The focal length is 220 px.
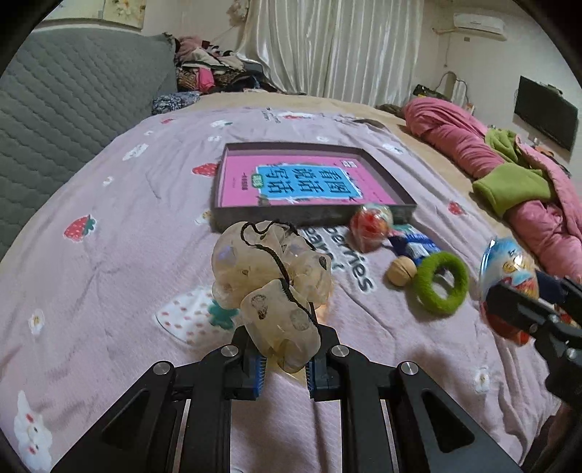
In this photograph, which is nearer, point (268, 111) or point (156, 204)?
point (156, 204)

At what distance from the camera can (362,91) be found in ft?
7.20

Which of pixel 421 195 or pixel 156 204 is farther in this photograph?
pixel 421 195

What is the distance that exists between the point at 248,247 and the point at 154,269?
0.516ft

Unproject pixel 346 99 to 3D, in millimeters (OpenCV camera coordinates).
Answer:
(728, -1852, 2268)

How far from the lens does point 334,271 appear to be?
237 mm

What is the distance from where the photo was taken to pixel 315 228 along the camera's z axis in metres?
0.30

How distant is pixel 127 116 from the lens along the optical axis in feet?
2.15

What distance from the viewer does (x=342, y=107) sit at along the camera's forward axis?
1119 mm

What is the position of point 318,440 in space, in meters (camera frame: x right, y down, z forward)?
(0.021, 0.133, 0.113)

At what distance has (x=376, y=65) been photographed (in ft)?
6.35

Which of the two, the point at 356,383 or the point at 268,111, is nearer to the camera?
the point at 356,383

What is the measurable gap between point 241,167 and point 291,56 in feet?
7.98

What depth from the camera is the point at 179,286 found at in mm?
198

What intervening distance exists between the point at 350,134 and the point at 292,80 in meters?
2.11

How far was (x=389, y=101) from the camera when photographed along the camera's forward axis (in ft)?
7.63

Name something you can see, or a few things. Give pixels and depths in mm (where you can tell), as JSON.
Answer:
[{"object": "egg", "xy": [509, 280]}, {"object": "wooden ball", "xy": [401, 271], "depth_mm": 211}, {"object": "dark shallow box", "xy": [313, 215], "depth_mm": 290}, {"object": "grey headboard", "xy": [73, 102]}, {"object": "green ring", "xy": [442, 282]}, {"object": "pink quilt", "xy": [455, 135], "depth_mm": 625}]

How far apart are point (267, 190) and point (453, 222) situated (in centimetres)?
34.3
